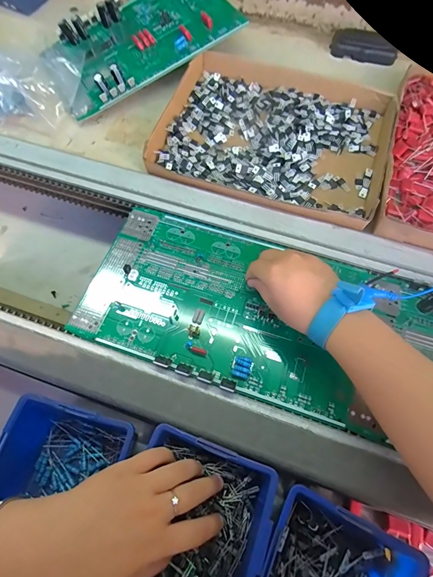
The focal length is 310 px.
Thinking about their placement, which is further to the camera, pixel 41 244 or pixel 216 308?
pixel 41 244

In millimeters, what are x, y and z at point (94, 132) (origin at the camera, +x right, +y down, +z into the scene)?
(-190, -244, 490)

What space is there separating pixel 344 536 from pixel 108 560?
213 millimetres

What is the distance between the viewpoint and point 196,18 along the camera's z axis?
0.510m

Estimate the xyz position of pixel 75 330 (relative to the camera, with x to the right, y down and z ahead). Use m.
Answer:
(-0.154, 0.047, 0.344)

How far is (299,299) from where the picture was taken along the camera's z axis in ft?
0.949

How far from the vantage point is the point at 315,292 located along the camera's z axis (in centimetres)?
28.8

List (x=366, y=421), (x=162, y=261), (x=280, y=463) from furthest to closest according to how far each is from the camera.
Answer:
1. (x=162, y=261)
2. (x=366, y=421)
3. (x=280, y=463)

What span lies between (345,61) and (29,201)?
23.39 inches

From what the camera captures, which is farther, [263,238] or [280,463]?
[263,238]

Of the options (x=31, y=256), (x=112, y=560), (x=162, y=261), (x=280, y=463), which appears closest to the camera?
(x=112, y=560)

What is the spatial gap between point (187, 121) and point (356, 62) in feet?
1.009

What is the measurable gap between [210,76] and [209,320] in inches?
15.97

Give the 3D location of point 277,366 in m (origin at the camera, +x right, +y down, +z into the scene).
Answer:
(0.065, 0.082, 0.331)

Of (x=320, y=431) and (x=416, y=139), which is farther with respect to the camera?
(x=416, y=139)

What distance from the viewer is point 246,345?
34.2 centimetres

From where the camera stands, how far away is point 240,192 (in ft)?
1.348

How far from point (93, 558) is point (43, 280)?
0.406m

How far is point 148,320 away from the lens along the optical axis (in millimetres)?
351

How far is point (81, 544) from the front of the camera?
0.704ft

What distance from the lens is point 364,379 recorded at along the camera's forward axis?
10.40 inches

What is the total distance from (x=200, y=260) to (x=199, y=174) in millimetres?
135

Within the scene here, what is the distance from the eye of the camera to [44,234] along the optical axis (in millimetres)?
518
